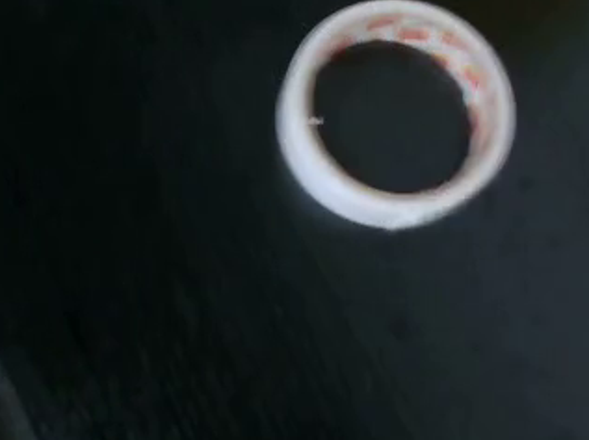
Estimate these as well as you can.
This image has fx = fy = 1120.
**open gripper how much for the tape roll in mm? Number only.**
96

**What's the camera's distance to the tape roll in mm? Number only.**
480

